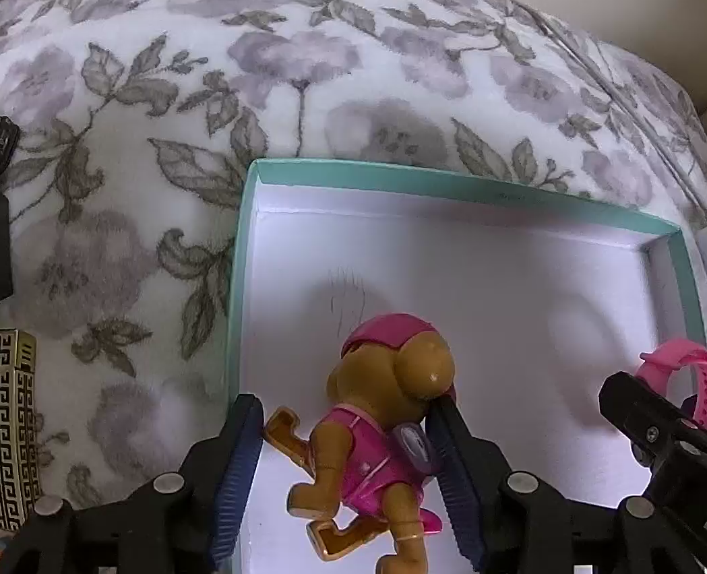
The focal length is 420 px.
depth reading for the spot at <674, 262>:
7.3 in
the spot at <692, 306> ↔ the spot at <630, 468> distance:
3.7 in
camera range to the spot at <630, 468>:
6.4 in
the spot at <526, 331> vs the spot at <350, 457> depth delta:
3.0 in
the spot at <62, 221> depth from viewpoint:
5.9 in
